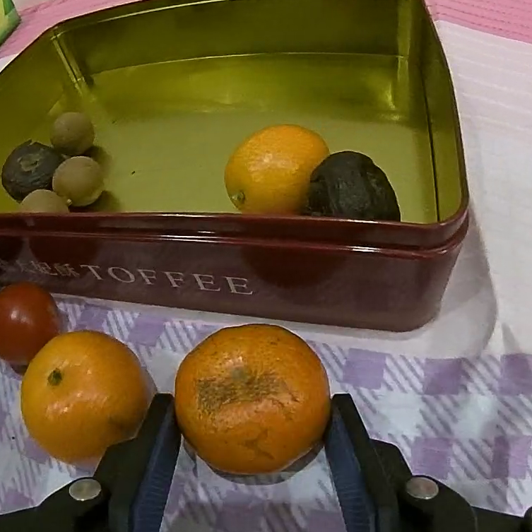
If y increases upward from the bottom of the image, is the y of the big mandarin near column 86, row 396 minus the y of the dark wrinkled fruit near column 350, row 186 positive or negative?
negative
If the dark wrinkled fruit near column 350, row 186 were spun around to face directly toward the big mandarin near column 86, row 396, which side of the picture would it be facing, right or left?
left
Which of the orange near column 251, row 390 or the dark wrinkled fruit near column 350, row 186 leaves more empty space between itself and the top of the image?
the orange
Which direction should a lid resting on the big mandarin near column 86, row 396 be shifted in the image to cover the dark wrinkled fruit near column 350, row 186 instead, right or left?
right
